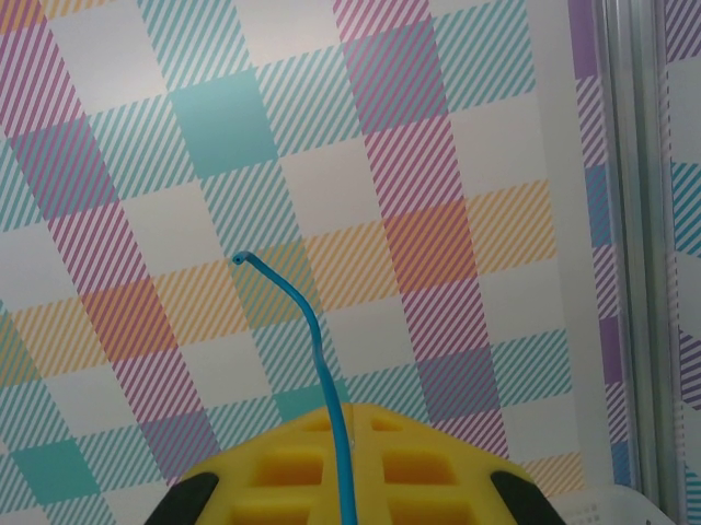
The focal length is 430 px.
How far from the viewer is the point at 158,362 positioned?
0.503m

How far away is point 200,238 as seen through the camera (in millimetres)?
462

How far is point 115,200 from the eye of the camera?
1.477ft

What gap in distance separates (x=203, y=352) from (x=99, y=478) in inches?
9.34

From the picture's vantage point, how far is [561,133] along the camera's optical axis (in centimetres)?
43.2

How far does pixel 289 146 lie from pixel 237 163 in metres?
0.057

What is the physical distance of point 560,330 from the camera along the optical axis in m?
0.493

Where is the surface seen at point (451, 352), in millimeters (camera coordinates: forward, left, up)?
(500, -124, -103)

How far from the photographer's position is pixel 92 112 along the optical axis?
425 millimetres

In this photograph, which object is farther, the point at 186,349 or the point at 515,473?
the point at 186,349

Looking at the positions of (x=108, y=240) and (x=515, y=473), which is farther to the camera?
(x=108, y=240)

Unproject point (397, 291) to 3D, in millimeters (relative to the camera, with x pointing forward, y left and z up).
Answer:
(478, -57, -30)

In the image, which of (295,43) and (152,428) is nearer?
(295,43)

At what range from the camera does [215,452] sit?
21.21 inches

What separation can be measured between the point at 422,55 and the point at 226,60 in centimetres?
18.9

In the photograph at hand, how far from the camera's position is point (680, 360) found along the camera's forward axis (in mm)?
454

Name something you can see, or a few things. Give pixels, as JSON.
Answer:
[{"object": "blue cable", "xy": [317, 334]}]
